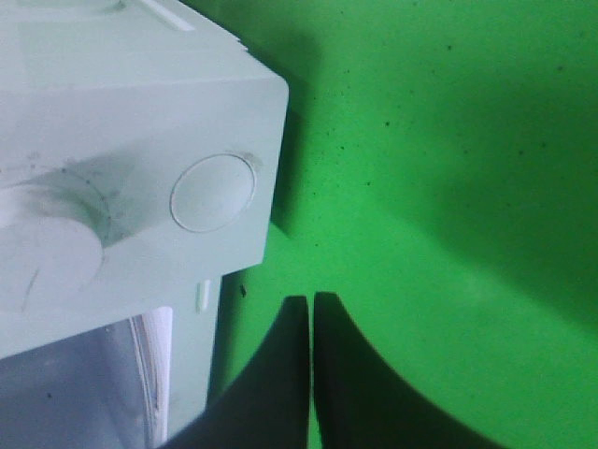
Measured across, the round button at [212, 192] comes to 0.03m.
